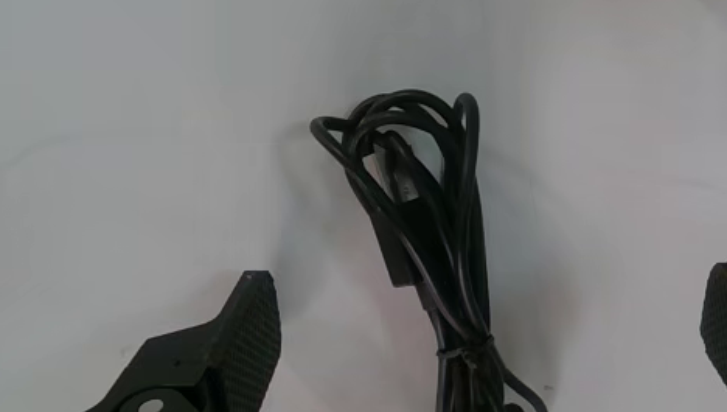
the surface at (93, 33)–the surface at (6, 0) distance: 1.7 centimetres
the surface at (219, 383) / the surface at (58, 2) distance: 9.4 centimetres
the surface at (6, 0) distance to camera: 15.5 centimetres
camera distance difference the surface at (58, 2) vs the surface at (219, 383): 4.2 centimetres
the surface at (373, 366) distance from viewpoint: 17.3 centimetres
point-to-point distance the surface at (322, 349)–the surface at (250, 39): 7.7 centimetres
